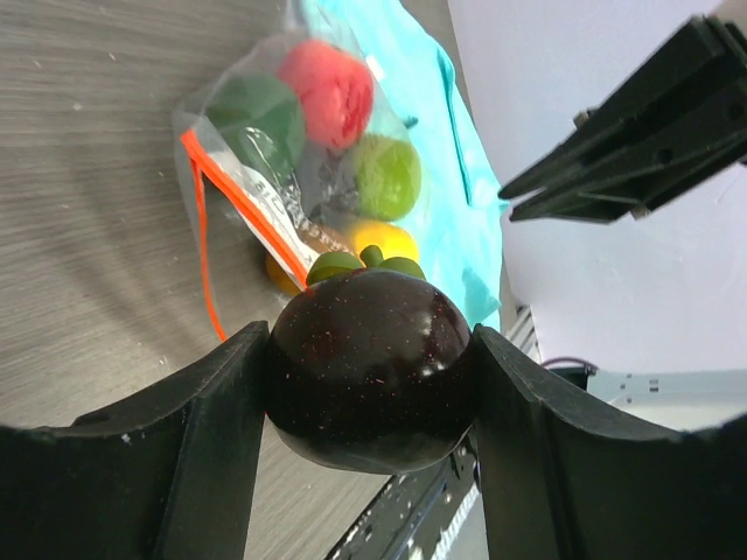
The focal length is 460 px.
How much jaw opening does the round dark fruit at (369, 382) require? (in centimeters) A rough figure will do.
The span of the round dark fruit at (369, 382) from edge to edge is 6cm.
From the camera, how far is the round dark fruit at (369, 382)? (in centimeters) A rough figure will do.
The distance between the lens and the round dark fruit at (369, 382) is 11cm.
